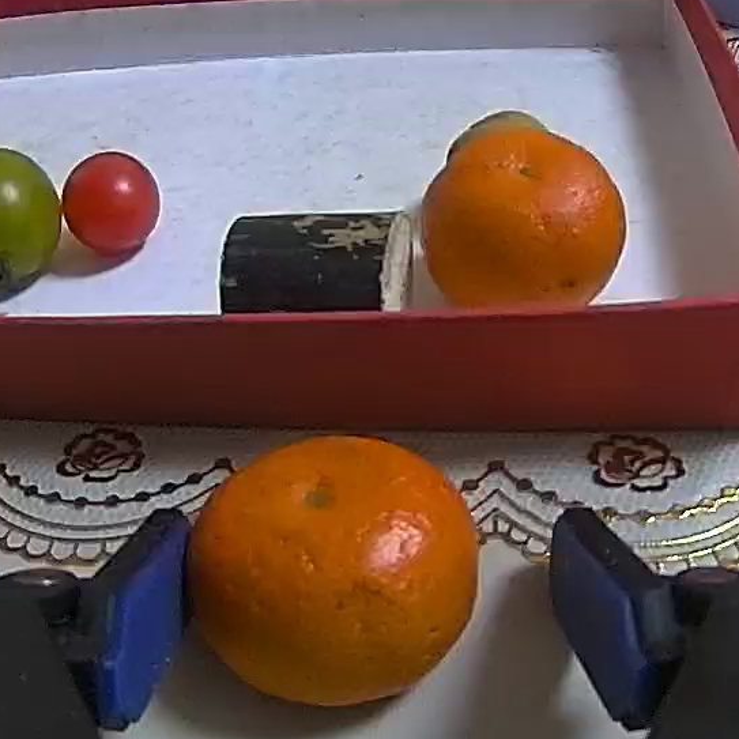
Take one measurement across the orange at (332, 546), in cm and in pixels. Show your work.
True size: about 3.7 cm
Endpoints: (332, 437), (332, 705)
Size in the image = 705 - 437 = 268 px
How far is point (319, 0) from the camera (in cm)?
34.1
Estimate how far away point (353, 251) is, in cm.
19.2
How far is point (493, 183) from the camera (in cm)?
20.6
